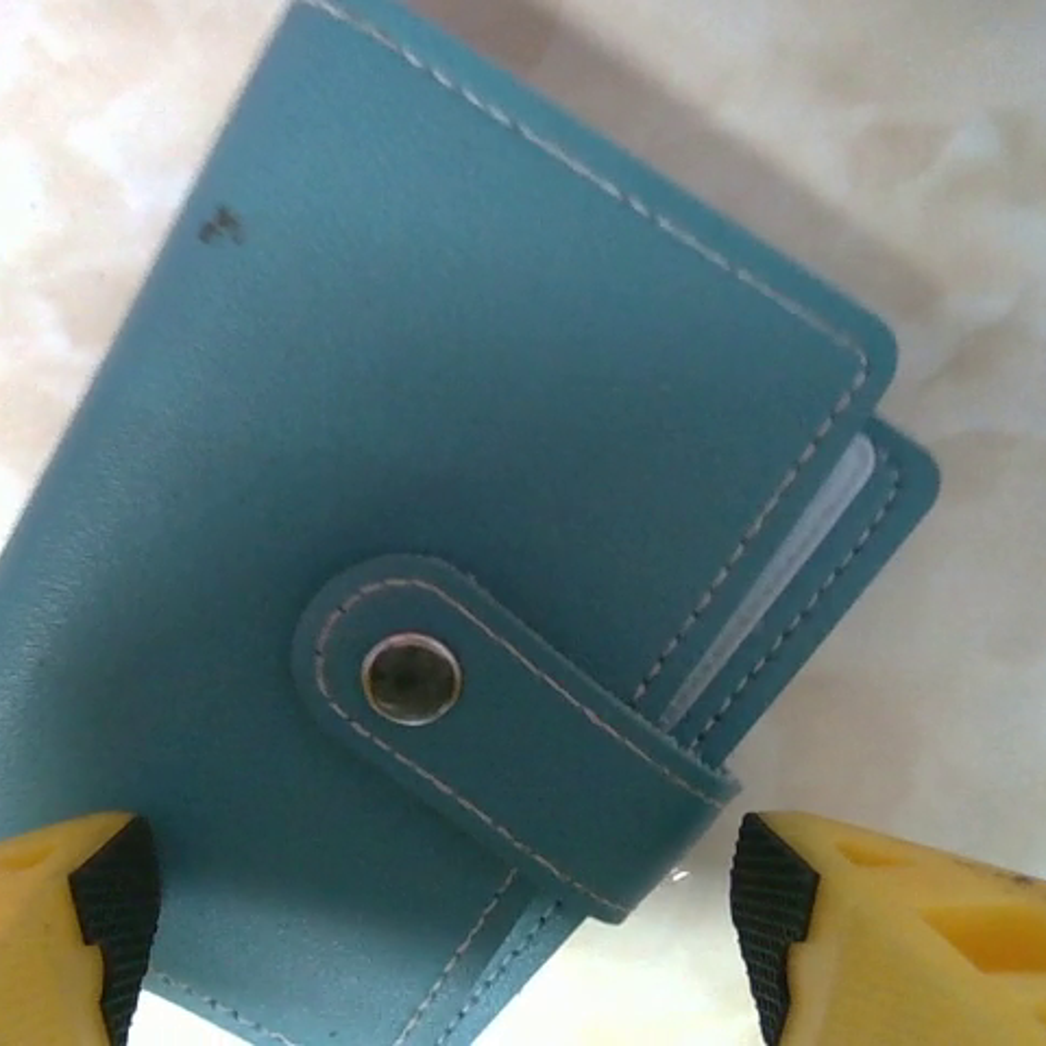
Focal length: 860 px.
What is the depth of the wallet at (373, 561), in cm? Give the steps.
True size ≈ 7.3 cm
Edge pixels: (83, 408), (732, 751)
Size in pixels = √((732 − 83)² + (751 − 408)²) = 734 px
Depth = focal length × true size / size in pixels = 860 × 7.3 / 734 = 8.6 cm
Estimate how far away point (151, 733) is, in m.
0.090
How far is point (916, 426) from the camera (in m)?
0.095
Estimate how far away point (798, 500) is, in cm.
7.8
